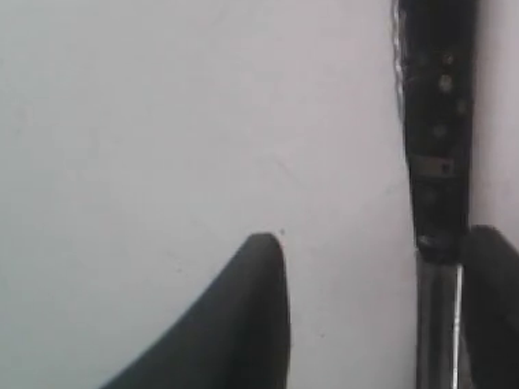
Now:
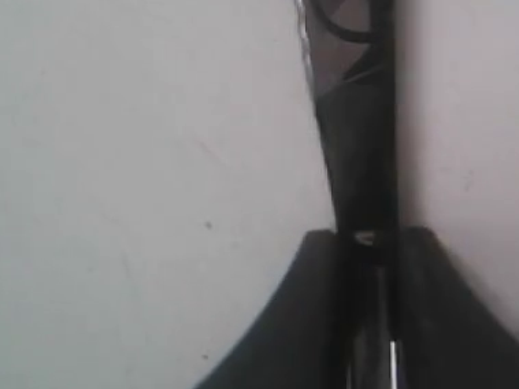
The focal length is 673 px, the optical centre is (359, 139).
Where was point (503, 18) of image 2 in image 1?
[503, 76]
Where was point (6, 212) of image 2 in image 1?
[92, 247]
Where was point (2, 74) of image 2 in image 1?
[93, 131]
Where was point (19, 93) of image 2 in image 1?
[107, 146]
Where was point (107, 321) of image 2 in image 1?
hidden
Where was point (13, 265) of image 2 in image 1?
[95, 292]
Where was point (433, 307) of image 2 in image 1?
on the gripper
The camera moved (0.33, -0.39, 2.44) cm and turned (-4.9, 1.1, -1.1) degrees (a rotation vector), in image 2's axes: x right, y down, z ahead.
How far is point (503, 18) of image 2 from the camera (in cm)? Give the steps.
In image 1: (503, 76)
Lens distortion: small
Without the rotation = (503, 76) rotated by (4.9, -1.1, 1.1) degrees = (493, 20)
Shift in x = 493 - 503 = -10 px
Pixels from centre = 493 - 359 = 134 px
Depth = (focal length * move right - pixels from centre * move ahead) / shift = (673 * 0.33 - 134 * 2.44) / (-10) = (222.09 - 326.96) / (-10) = -104.87 / (-10) = 10.5 cm
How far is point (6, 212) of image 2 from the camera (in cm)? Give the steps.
In image 1: (92, 247)
Lens distortion: small
Without the rotation = (92, 247) rotated by (4.9, -1.1, 1.1) degrees = (78, 184)
Shift in x = 78 - 6 = 72 px
Pixels from centre = 78 - 359 = -281 px
Depth = (focal length * move right - pixels from centre * move ahead) / shift = (673 * 0.33 - (-281) * 2.44) / 72 = (222.09 - (-685.64)) / 72 = 907.73 / 72 = 12.6 cm
